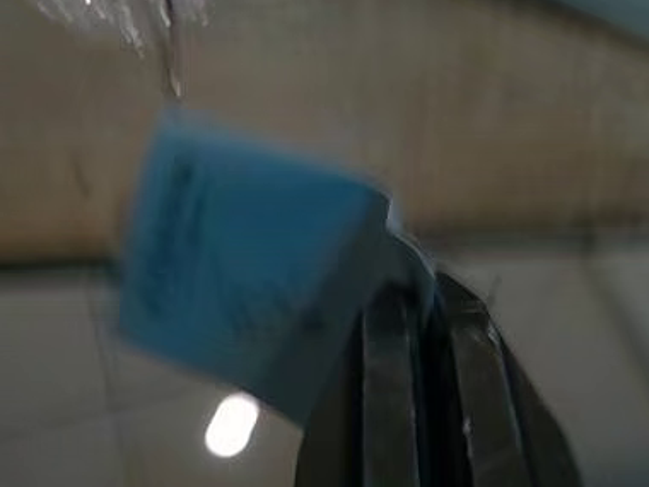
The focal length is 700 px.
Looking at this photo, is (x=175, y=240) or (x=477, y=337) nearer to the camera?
(x=477, y=337)

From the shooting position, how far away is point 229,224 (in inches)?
5.03

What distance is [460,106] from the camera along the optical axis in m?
0.223

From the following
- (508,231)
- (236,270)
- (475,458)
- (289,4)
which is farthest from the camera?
(289,4)

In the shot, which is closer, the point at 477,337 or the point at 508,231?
the point at 477,337

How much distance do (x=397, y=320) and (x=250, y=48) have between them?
0.170m

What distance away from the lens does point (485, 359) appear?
0.274 feet

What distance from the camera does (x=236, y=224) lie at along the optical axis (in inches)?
5.02

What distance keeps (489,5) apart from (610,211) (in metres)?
0.124

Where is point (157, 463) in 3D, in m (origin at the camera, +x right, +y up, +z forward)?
(-0.221, -0.292, 0.956)

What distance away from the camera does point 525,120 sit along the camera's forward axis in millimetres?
221

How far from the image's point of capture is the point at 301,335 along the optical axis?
0.124 meters

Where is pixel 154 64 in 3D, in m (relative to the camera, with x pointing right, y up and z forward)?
(-0.056, 0.058, 0.225)

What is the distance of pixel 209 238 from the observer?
0.423 feet

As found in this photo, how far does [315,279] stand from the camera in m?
0.123

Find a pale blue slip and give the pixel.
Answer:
(245, 260)

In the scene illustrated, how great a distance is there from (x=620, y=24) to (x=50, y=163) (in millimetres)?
228
